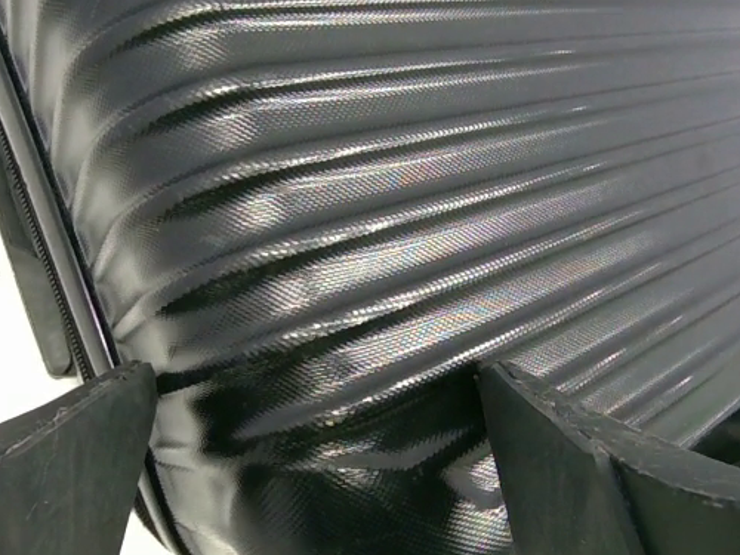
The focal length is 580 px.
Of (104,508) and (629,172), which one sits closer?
(104,508)

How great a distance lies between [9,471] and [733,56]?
341 millimetres

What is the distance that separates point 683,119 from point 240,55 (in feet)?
0.648

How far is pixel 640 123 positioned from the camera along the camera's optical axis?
0.233 meters

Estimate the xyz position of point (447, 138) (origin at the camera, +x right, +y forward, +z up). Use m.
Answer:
(0.022, 0.174, 0.041)

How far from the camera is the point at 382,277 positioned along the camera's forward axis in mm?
147

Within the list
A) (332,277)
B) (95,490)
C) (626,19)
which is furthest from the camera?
(626,19)

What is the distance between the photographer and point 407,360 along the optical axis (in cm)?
14.4

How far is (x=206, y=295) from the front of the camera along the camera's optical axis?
0.133 m

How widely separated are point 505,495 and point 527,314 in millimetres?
56

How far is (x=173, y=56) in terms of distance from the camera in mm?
139

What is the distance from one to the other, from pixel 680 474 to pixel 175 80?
0.425 ft

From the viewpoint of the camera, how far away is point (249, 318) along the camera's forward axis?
13.2 cm

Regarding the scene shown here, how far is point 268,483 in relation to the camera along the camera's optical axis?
0.427 feet

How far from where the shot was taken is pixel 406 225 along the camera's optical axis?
0.156 metres

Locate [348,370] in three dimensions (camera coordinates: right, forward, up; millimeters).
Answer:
(-5, 136, -22)

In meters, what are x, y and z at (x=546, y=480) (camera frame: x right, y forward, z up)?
(0.033, 0.107, -0.037)

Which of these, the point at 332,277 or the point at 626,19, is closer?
the point at 332,277

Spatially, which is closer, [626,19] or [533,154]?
[533,154]

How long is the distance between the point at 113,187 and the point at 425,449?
0.101 meters

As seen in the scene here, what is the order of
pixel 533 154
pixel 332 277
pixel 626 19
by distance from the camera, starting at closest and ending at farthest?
pixel 332 277, pixel 533 154, pixel 626 19

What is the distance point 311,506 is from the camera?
13.0cm

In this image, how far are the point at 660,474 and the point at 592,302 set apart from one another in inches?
4.63
